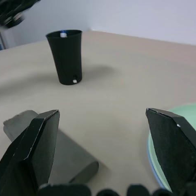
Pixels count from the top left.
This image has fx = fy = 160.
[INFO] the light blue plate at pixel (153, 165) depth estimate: 0.181 m
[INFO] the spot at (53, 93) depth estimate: 0.332 m
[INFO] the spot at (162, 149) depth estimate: 0.084 m
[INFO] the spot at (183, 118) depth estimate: 0.079 m
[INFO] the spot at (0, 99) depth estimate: 0.319 m
